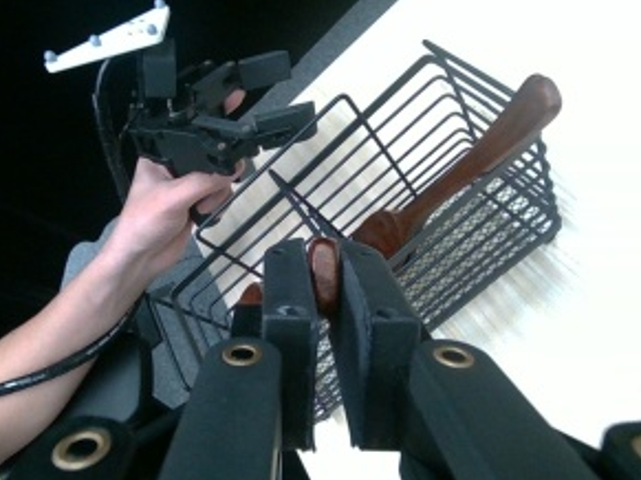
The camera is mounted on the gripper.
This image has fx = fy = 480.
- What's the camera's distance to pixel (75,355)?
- Looking through the camera, pixel (75,355) is about 0.382 m away.
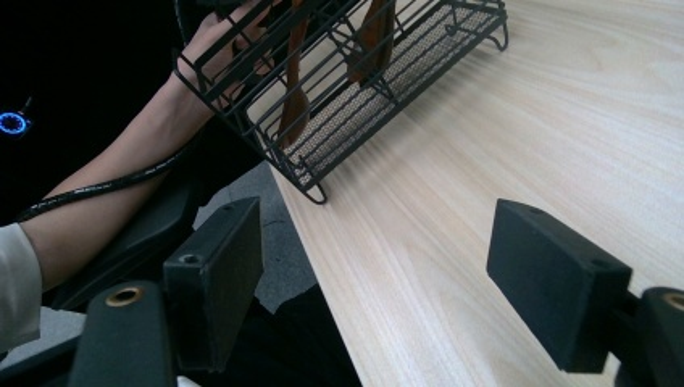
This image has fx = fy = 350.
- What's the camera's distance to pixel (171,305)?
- Looking through the camera, pixel (171,305) is about 0.067 m away.
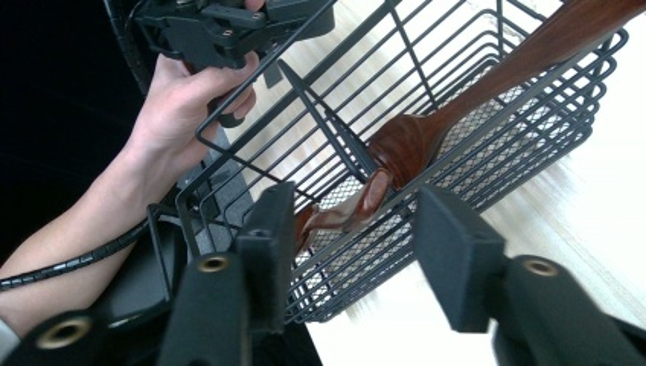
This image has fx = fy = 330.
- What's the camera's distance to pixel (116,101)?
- Looking through the camera, pixel (116,101) is about 1.047 m away.
